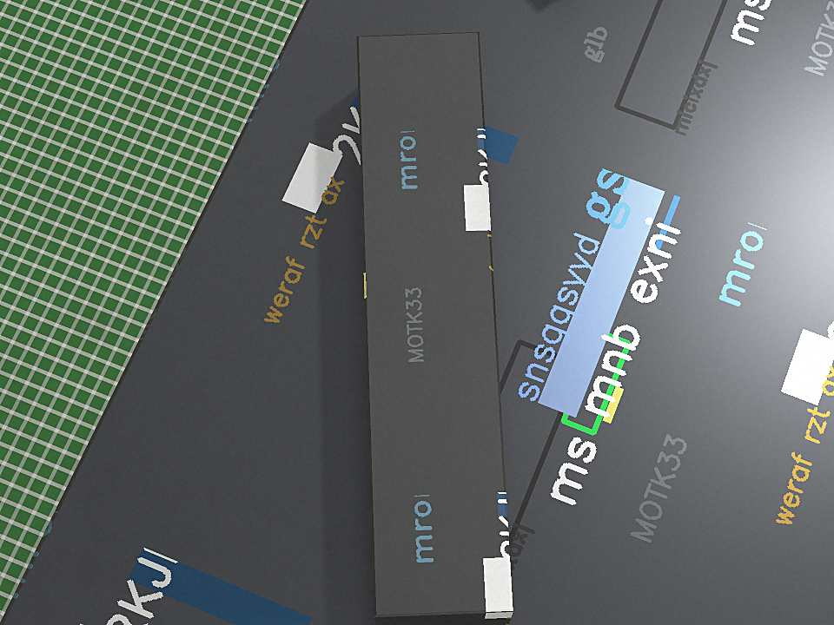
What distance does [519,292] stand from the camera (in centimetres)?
62.6

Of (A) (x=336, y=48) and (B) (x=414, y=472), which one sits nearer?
(B) (x=414, y=472)

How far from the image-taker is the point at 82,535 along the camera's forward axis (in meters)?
0.596

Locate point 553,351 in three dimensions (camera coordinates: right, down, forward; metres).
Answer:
(0.051, 0.014, 0.618)

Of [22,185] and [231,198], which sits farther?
[22,185]

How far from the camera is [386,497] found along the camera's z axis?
0.558 m

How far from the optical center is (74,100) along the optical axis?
150.8 cm

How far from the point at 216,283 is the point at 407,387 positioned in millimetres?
99

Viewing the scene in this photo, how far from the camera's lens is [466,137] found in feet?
1.976

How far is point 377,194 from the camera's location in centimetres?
59.5

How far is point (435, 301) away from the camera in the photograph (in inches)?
22.89

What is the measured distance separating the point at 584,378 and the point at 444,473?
81mm

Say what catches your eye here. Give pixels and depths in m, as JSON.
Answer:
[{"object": "box", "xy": [431, 335], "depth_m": 0.577}]

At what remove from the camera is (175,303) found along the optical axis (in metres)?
0.625

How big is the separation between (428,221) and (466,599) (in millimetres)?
136

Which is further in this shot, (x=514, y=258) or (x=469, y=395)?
(x=514, y=258)

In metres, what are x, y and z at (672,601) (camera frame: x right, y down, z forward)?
(0.091, 0.103, 0.587)

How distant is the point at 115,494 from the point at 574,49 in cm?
25.0
